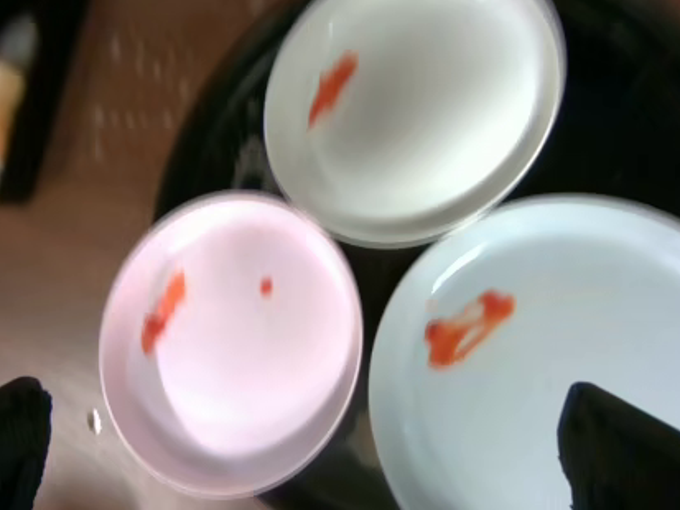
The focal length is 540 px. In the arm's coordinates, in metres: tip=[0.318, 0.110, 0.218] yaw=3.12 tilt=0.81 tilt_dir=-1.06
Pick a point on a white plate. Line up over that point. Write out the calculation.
White plate: at (647, 318)
Going straight down, the gripper lands at: (499, 368)
Error right in the image ≈ 0.070 m
Error up in the image ≈ 0.024 m
Image right, in the arm's axes = (cos(yaw), sin(yaw)) = (cos(3.12), sin(3.12)) = (-1.000, 0.022)
Image up, in the arm's axes = (-sin(yaw), cos(yaw)) = (-0.022, -1.000)
Move = error right × image right + error up × image up = 0.070 × (-1.000, 0.022) + 0.024 × (-0.022, -1.000) = (-0.071, -0.022) m
Target = tip + move = (0.318, 0.110) + (-0.071, -0.022) = (0.247, 0.088) m
Distance to move = √((-0.071)² + (-0.022)²) = 0.074 m
Lined up already (within 0.02 m)? 0.074 ≥ 0.02, so no
